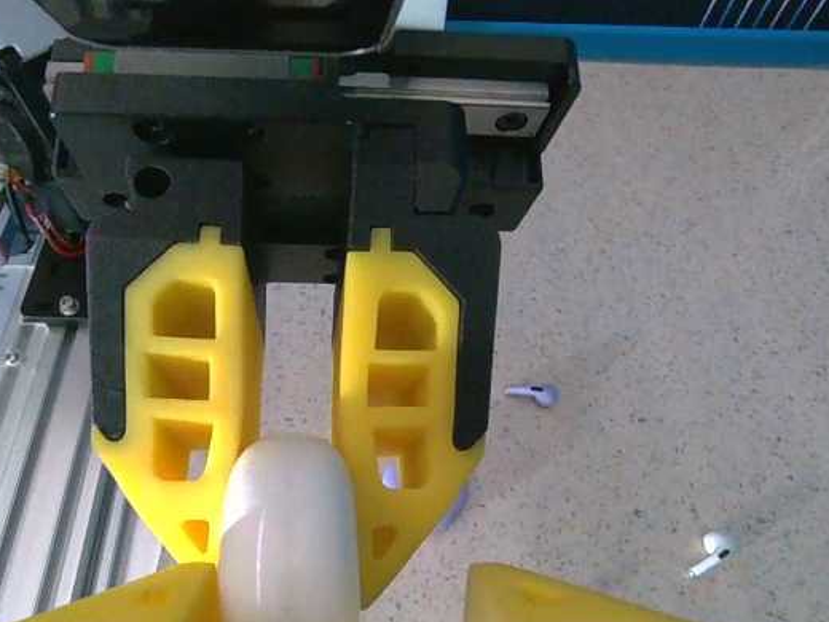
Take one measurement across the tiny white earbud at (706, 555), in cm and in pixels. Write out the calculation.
Actual span ≈ 3.1 cm
Edge pixels: (688, 574), (726, 536)
Apparent span = √((726 - 688)² + (574 - 536)²) = 54 px
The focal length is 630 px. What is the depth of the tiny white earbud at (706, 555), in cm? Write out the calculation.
Distance from the camera = focal length · actual span / apparent span = 630 · 3.1 / 54 = 36.2 cm
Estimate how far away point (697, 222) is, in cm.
49.8
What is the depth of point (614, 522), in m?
0.37
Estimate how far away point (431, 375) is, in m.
0.11
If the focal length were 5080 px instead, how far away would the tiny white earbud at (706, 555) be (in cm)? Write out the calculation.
Distance from the camera = focal length · actual span / apparent span = 5080 · 3.1 / 54 = 291.6 cm
